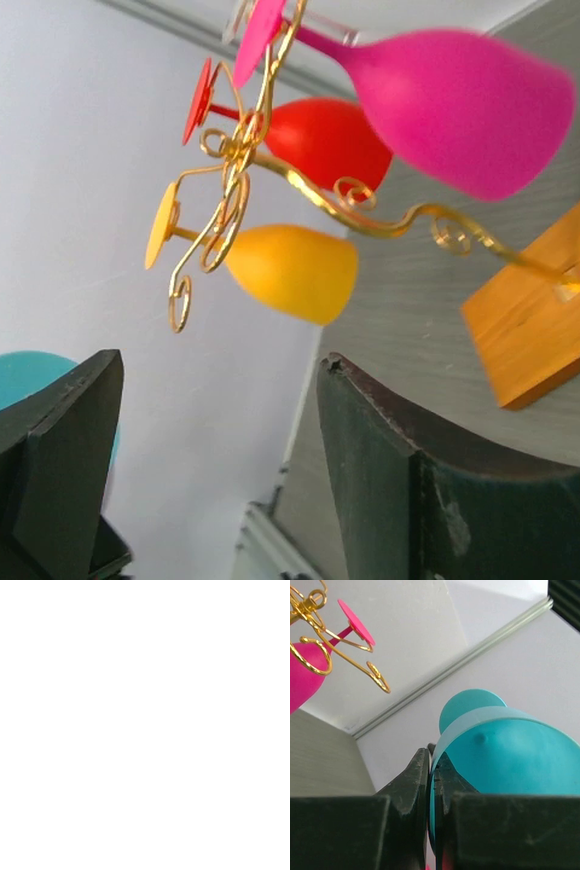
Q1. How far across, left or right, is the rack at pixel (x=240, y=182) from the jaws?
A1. 0.013 m to the right

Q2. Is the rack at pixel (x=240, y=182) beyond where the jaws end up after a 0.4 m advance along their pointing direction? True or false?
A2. False

